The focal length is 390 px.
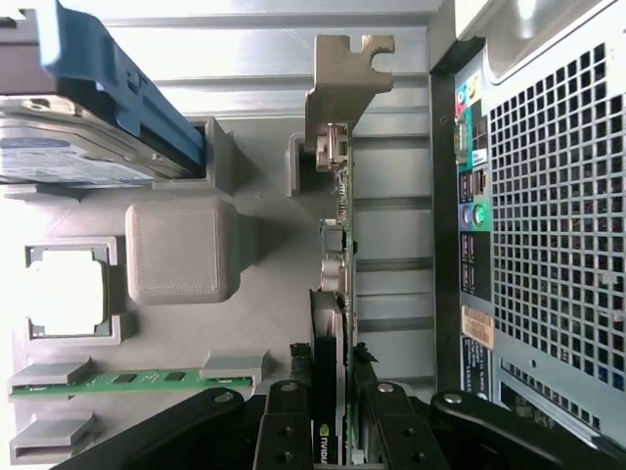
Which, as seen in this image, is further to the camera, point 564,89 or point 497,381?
point 497,381

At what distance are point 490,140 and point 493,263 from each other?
0.206 ft

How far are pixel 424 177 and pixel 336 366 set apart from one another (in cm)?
16.2

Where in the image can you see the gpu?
[335,256]

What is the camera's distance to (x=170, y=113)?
155mm

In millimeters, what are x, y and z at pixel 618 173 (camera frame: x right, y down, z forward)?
(95, -20, 118)

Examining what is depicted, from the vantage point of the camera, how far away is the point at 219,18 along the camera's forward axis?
0.247 m

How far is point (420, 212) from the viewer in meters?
0.253

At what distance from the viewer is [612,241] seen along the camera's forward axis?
4.76 inches

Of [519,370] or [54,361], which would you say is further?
[54,361]

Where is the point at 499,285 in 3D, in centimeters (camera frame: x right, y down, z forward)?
(9.3, 2.3, 19.1)

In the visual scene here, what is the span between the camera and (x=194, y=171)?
0.650ft

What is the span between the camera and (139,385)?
0.726ft

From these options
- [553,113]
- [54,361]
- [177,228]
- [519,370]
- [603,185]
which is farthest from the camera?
[54,361]

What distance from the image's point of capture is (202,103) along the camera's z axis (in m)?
0.247

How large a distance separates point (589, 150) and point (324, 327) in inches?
4.32

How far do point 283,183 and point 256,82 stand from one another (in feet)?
0.224

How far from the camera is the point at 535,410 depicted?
18.3cm
